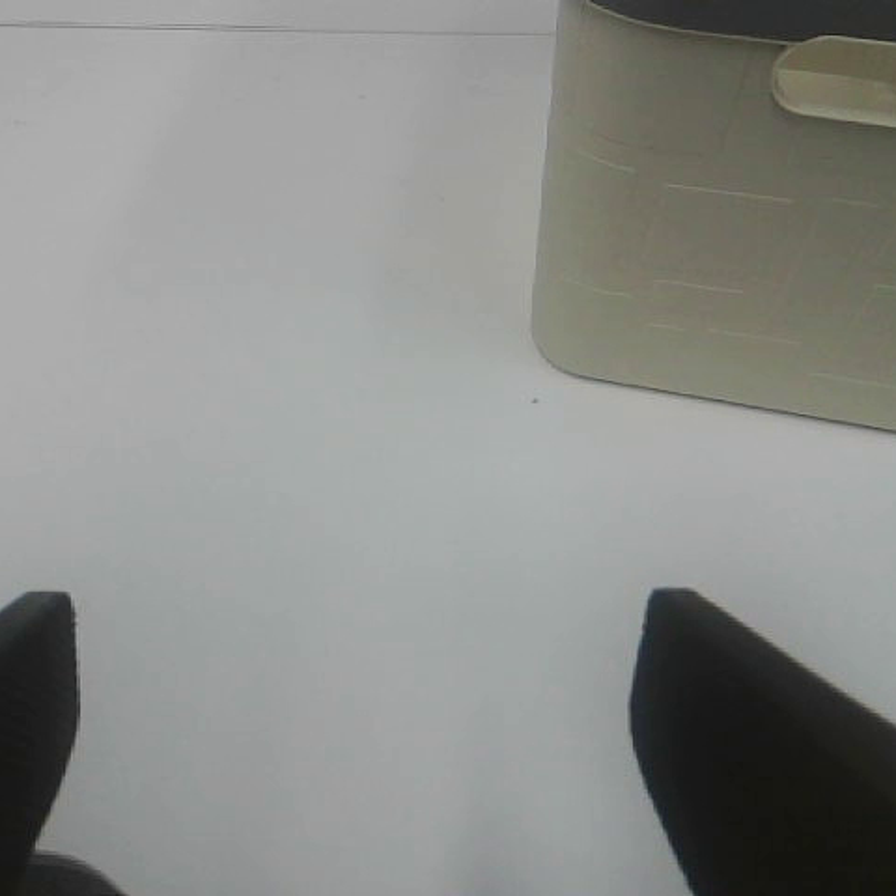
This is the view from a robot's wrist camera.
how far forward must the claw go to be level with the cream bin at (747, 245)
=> Around 26.4 centimetres
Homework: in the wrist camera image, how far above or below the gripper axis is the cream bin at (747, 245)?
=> Up by 0.3 centimetres
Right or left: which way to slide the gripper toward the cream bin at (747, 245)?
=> Right
